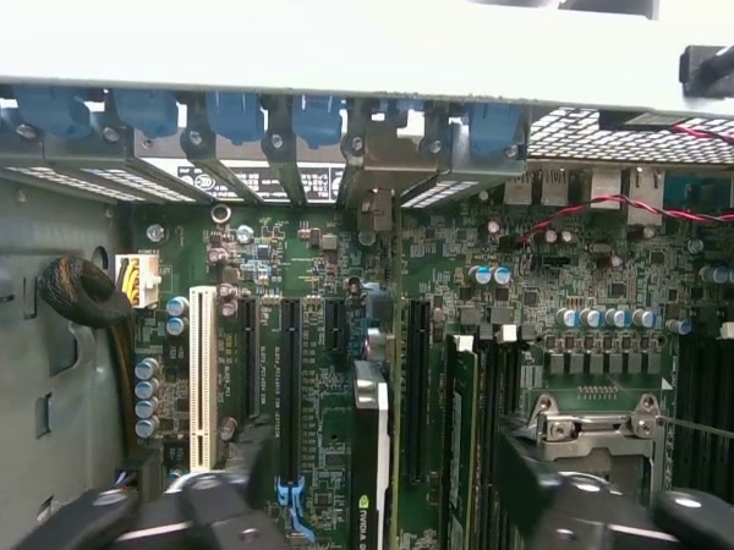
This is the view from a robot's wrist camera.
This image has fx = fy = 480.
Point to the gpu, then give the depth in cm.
(368, 461), 17 cm
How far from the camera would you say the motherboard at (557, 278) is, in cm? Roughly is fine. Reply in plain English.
The distance from the camera to the motherboard at (557, 278) is 24 cm.
